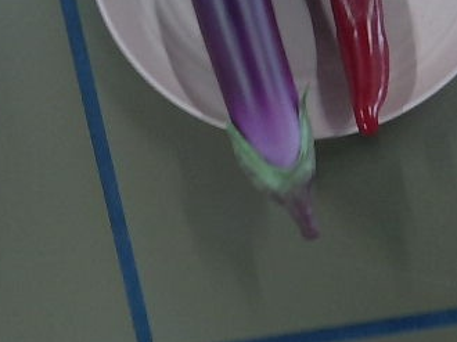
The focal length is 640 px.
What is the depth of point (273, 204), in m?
0.37
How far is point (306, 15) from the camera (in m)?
0.36
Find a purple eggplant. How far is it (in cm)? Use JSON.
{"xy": [270, 132], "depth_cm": 32.1}
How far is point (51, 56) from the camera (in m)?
0.38
